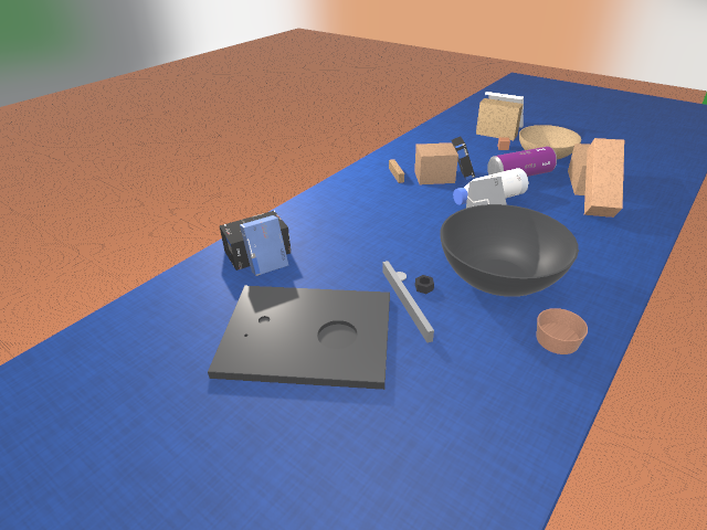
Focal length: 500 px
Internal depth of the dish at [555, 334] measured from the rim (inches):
0.9
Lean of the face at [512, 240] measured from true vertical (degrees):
41
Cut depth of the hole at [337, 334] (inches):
0.3
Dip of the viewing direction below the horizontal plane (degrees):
37
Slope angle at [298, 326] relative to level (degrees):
0
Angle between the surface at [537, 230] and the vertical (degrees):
24
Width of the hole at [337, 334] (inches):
2.1
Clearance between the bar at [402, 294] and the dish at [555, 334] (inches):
5.2
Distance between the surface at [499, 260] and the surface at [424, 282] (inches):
5.4
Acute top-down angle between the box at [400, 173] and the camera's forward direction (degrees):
12
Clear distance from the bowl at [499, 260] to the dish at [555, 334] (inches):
1.1
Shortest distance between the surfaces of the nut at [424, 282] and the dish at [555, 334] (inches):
6.0
